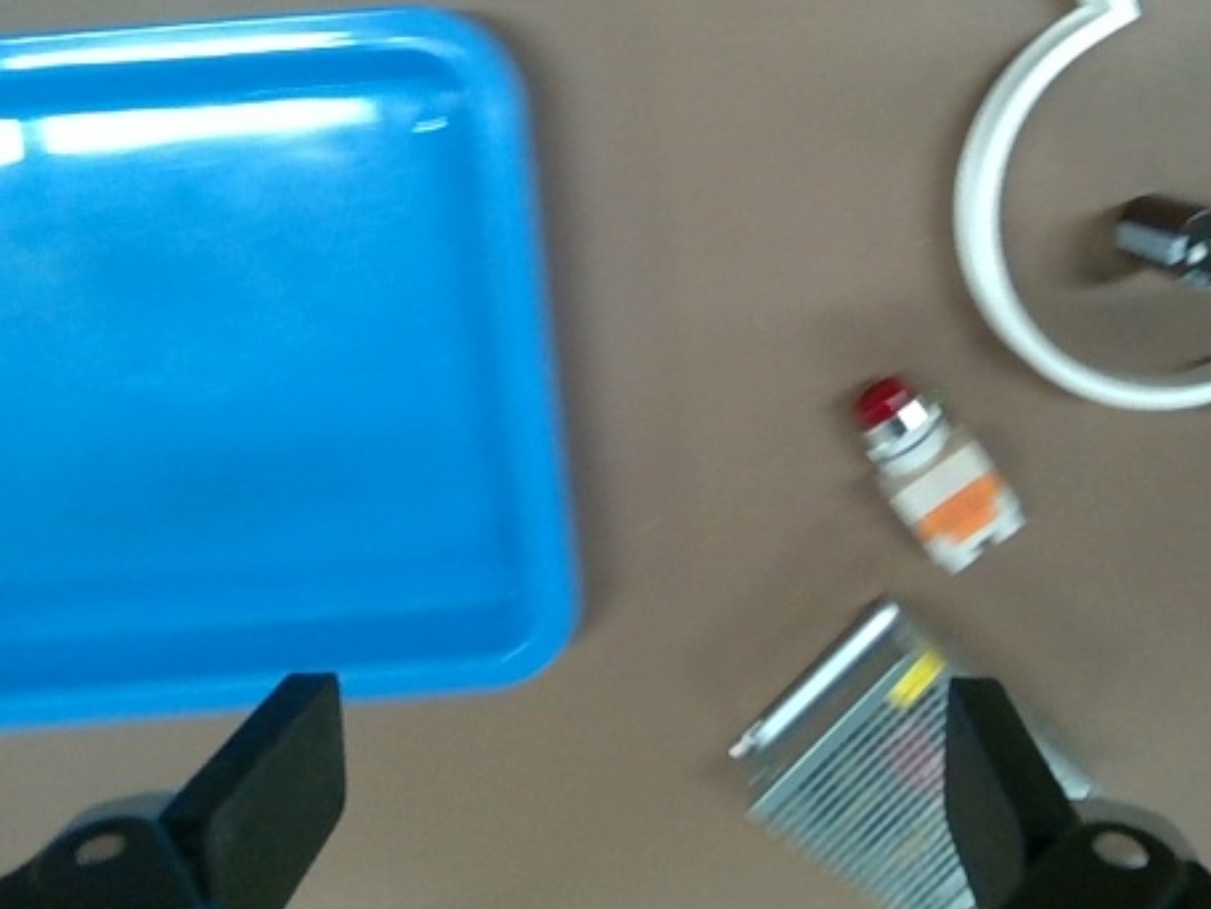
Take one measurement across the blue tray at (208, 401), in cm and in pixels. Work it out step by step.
Physical span: about 26.6 cm
Edge pixels: (163, 28), (217, 707)
Span in pixels = sqrt((217 - 163)^2 + (707 - 28)^2) = 681 px
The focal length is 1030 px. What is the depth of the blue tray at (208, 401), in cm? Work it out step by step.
Distance from the camera = focal length * physical span / span in pixels = 1030 * 26.6 / 681 = 40.2 cm
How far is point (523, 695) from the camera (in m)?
0.453
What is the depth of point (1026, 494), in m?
0.443
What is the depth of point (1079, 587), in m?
0.455
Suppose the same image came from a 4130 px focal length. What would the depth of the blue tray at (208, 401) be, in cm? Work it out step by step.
Distance from the camera = focal length * physical span / span in pixels = 4130 * 26.6 / 681 = 161.3 cm
